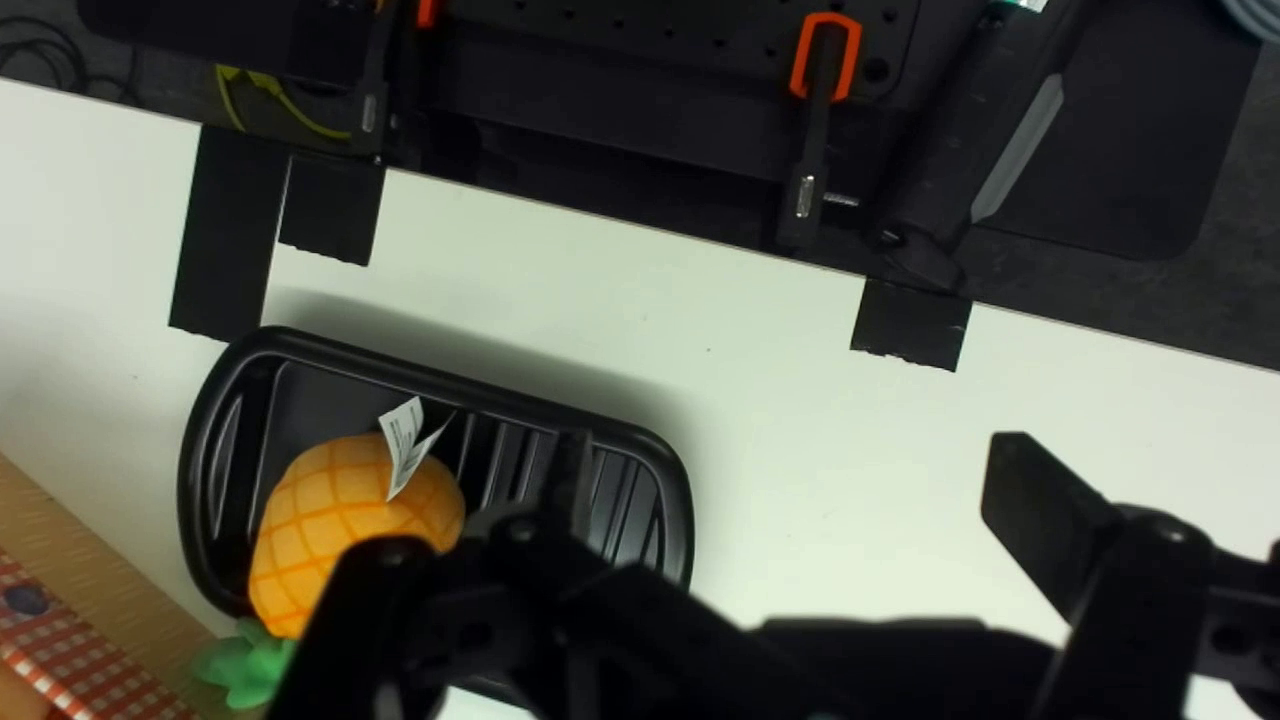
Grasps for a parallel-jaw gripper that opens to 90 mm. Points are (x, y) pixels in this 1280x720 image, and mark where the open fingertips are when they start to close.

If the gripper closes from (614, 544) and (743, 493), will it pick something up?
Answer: Yes

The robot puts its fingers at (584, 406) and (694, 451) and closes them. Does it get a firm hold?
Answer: No

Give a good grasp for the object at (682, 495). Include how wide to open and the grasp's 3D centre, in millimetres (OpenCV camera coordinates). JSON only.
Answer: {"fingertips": [[634, 489], [712, 461]], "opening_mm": 42, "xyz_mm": [15, 57, 364]}

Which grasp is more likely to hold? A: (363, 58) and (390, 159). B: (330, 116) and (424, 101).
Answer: B

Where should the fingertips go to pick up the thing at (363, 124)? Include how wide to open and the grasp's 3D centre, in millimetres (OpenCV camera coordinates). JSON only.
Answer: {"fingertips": [[340, 92], [418, 112]], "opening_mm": 41, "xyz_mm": [-130, -128, 361]}

